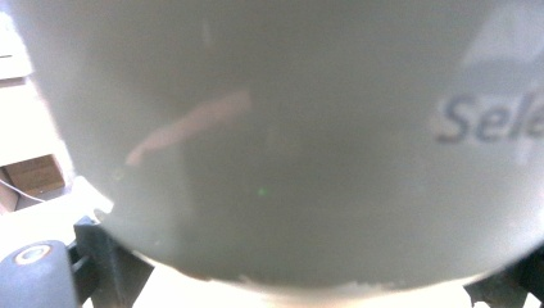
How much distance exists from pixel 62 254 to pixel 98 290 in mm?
16

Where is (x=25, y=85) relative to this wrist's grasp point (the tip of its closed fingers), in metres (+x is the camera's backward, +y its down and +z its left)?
(-1.060, -0.300, 1.058)

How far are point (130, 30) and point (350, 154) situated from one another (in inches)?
1.75

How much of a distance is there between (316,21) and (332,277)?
0.170 ft

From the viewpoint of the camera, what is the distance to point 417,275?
0.207ft

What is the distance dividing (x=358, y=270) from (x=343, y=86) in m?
0.04

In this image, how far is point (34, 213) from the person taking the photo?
0.35 m

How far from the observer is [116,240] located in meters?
0.07

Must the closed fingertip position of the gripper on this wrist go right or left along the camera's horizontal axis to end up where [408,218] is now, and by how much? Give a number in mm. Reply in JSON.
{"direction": "right", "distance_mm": 18}

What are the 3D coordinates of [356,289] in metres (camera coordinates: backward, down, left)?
(-0.063, 0.031, -0.019)

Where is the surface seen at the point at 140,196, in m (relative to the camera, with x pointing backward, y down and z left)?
(-0.062, 0.010, 0.030)

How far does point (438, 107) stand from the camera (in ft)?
0.16

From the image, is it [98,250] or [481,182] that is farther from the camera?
[98,250]

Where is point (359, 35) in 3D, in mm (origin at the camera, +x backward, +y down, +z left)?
(-44, -19, -14)

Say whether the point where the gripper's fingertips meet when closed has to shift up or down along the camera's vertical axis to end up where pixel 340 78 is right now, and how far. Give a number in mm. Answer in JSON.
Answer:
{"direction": "up", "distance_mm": 20}

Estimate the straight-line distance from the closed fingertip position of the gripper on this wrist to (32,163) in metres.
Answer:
2.00

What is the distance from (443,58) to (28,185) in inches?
83.02

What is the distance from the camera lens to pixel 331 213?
0.06m

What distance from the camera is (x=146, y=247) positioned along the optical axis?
0.226 ft

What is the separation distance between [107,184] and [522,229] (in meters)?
0.10

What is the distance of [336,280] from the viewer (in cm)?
6.2

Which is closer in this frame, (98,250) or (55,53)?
(55,53)

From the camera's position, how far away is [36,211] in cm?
35.3

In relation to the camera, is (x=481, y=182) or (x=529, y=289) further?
(x=529, y=289)

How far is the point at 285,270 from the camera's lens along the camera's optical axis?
2.42 inches
